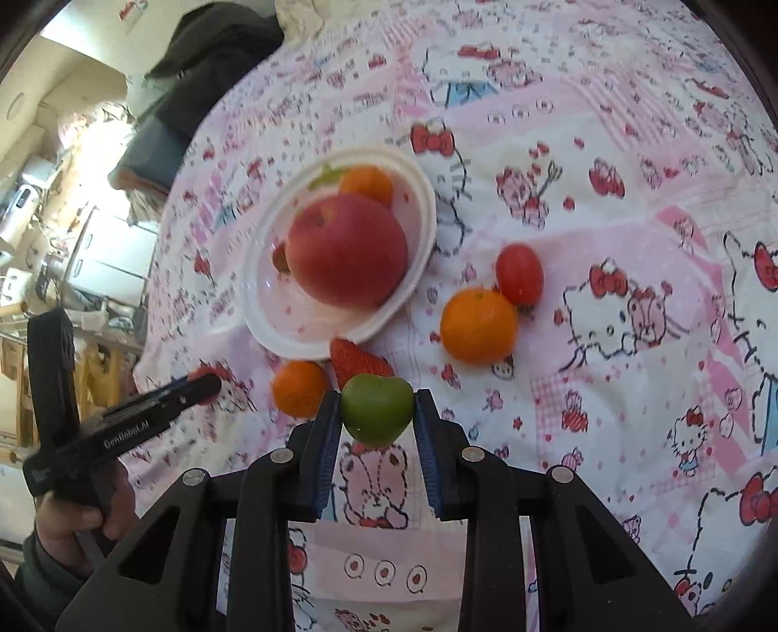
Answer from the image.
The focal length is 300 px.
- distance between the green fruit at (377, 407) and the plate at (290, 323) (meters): 0.165
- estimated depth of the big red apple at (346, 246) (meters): 0.173
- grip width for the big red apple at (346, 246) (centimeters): 8.0
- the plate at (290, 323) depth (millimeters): 254
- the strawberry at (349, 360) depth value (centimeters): 17.9
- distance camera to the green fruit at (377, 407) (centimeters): 11.1
